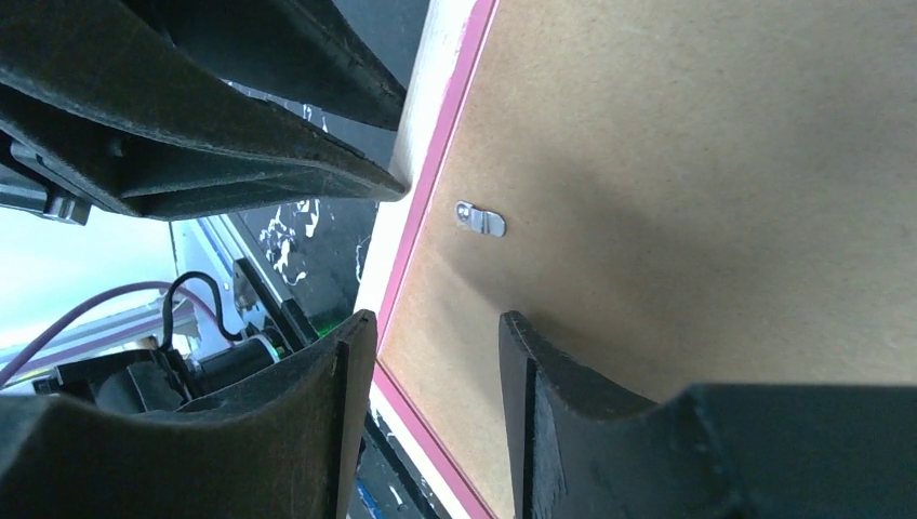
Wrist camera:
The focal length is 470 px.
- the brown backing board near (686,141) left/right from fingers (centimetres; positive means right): 6
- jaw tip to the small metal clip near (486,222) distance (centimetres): 3
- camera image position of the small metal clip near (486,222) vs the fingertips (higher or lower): higher
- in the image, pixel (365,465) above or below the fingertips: below
